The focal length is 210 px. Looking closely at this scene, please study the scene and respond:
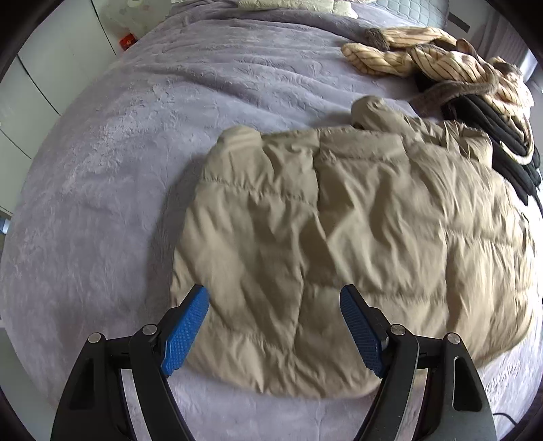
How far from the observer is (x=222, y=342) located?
141 millimetres

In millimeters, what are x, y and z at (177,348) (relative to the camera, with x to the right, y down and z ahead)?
(-40, 49, 70)

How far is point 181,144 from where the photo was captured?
0.870 ft

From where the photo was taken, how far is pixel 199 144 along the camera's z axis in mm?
265

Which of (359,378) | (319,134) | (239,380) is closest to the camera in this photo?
(359,378)

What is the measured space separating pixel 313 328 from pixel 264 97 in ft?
1.083

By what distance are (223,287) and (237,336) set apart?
40mm

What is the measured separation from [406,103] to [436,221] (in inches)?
12.30

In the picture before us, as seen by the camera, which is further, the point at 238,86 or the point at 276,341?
the point at 238,86

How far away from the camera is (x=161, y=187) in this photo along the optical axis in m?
0.244

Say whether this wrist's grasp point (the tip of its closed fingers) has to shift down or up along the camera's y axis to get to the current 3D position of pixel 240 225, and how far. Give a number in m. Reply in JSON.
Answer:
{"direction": "up", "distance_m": 0.038}

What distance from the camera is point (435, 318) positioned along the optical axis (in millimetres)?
112

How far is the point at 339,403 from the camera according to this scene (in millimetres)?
153

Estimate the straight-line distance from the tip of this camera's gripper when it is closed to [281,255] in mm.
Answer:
25

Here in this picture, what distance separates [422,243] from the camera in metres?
0.125

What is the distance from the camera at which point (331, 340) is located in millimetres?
124

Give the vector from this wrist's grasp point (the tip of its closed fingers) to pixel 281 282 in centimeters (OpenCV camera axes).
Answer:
(0.6, 0.3, 1.5)

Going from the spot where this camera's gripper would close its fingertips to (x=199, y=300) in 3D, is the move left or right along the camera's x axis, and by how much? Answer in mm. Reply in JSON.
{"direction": "left", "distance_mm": 40}

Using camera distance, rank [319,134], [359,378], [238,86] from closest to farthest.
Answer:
[359,378] → [319,134] → [238,86]

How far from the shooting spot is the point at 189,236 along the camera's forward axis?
0.163 m

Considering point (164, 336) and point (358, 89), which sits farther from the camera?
point (358, 89)

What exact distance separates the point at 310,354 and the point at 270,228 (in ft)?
0.322

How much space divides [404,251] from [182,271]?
0.569 feet

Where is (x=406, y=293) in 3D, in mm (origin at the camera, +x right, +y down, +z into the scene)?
(94, 45, 120)

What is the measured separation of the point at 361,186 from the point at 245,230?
0.320ft

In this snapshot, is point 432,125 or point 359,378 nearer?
point 359,378

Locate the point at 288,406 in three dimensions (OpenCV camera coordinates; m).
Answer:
(0.016, 0.180, 0.156)
